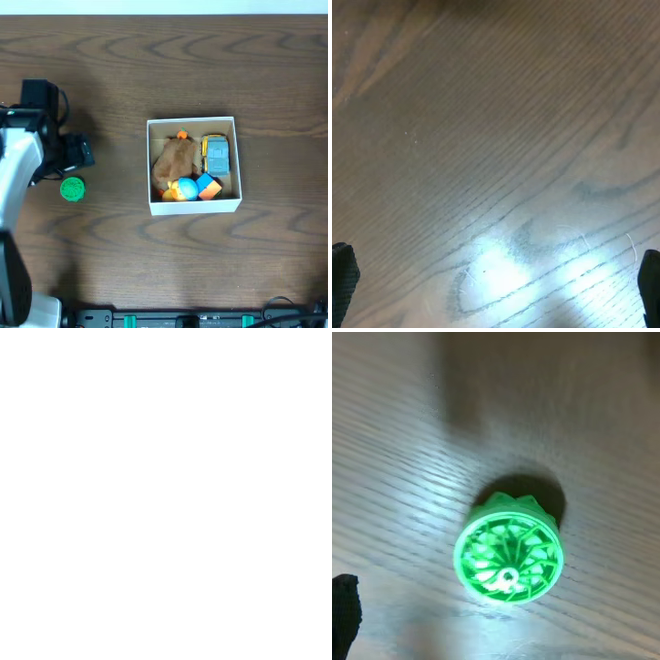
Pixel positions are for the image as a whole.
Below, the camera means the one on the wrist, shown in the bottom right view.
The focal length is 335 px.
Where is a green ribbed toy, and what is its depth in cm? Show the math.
Position in the image: (509, 554)
Edges: (508, 494), (508, 603)
Span in pixels = 603 − 494 = 109 px
True span ≈ 5.3 cm
Depth = focal length × true span / span in pixels = 335 × 5.3 / 109 = 16.3 cm
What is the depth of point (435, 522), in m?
0.175
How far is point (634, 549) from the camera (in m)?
0.181
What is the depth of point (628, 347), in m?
0.146
